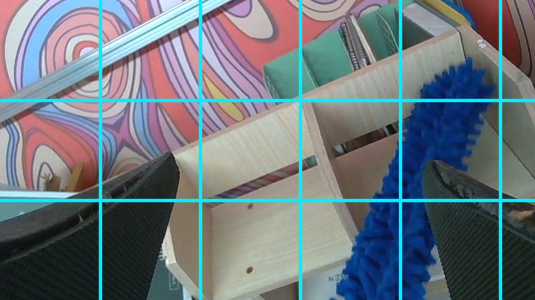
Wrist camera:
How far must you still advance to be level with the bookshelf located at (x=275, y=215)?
~13.9 centimetres.
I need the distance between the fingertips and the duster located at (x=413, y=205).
~20.3 centimetres.
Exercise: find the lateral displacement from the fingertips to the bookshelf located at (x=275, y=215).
3.5 centimetres to the left.
